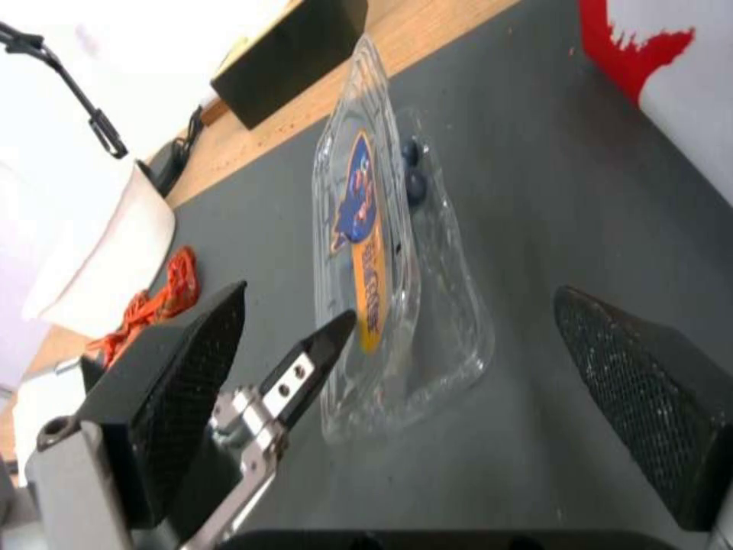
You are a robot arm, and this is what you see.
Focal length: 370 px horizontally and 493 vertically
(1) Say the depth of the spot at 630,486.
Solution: About 16.3 centimetres.
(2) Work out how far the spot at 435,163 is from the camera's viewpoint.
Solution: About 31.3 centimetres.
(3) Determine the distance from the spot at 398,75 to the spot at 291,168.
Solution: About 15.4 centimetres.
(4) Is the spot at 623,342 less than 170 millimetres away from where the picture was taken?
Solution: Yes.
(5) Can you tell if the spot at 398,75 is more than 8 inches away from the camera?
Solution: Yes.
